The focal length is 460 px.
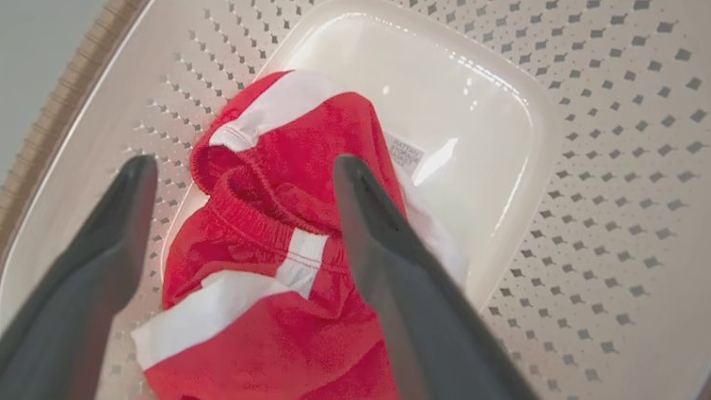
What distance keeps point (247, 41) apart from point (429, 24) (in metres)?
0.114

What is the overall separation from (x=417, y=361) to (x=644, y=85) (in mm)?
210

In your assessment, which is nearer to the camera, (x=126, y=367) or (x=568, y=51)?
(x=126, y=367)

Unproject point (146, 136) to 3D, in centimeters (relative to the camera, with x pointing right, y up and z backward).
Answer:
(-10.1, 3.0, -20.9)

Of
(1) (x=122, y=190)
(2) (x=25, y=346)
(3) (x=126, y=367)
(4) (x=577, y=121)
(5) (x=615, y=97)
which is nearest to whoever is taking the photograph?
(2) (x=25, y=346)

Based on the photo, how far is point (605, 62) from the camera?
24.0cm

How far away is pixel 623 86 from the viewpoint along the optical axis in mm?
236

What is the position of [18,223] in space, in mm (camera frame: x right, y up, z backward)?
(-128, -11, -157)

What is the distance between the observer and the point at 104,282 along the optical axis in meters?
0.071

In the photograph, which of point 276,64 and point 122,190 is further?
point 276,64

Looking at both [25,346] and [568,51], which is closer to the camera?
[25,346]

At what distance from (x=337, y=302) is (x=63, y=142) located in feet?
0.464

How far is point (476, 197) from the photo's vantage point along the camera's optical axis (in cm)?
30.1

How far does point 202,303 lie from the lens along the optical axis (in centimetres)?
21.2

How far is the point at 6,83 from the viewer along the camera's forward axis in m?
0.299

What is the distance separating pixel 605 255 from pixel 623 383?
2.27 inches

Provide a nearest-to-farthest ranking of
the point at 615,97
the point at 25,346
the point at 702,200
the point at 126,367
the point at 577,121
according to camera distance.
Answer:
the point at 25,346
the point at 702,200
the point at 126,367
the point at 615,97
the point at 577,121

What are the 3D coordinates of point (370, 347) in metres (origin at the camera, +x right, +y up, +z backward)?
(0.006, -0.065, -0.222)

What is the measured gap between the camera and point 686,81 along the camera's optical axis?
20.5 cm

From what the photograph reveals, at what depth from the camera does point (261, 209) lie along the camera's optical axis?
0.249 meters

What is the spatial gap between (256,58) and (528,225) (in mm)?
185

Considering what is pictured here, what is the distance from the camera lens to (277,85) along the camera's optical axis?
0.934 feet

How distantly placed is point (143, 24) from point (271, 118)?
0.122 m
